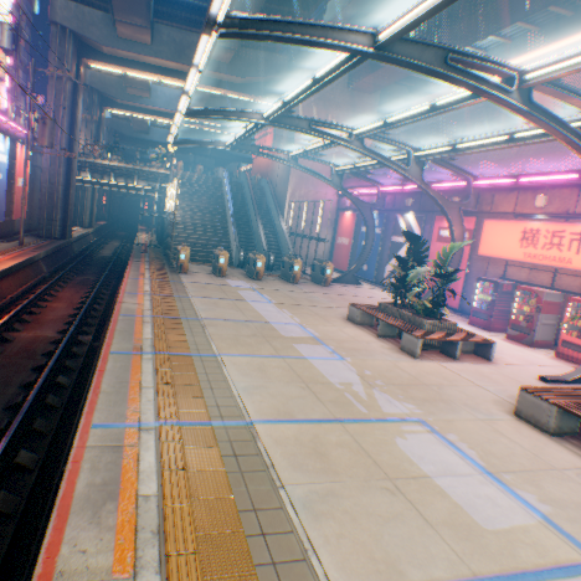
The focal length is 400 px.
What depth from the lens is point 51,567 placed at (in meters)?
3.42

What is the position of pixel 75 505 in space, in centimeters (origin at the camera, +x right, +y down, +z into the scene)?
(-228, 225, 412)

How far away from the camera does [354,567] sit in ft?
13.4

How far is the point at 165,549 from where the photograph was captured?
3832mm

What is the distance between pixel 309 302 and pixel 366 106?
20.9 meters

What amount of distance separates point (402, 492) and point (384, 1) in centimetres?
2361

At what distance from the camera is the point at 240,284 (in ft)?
61.7

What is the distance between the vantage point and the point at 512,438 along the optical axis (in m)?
7.50

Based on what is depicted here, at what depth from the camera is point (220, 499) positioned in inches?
182

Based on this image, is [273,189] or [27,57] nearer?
[273,189]

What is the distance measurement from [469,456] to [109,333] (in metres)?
7.84

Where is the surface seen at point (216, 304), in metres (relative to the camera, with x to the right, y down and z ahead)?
(-2.68, 0.48, 14.00)

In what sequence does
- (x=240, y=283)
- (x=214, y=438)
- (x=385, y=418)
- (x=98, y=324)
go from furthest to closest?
1. (x=240, y=283)
2. (x=98, y=324)
3. (x=385, y=418)
4. (x=214, y=438)

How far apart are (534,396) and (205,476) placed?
6.51 m

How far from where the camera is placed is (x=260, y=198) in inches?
1302

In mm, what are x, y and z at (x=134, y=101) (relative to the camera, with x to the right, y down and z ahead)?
(-15698, -19030, 37401)

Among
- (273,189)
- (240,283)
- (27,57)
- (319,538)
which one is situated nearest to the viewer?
(319,538)

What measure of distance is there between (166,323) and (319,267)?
516 inches

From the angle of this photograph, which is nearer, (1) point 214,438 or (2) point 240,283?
(1) point 214,438

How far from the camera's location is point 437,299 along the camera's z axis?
12.8 m

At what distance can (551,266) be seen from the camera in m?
15.3

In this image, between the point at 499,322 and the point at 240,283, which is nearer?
the point at 499,322

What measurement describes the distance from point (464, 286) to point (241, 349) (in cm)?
1336
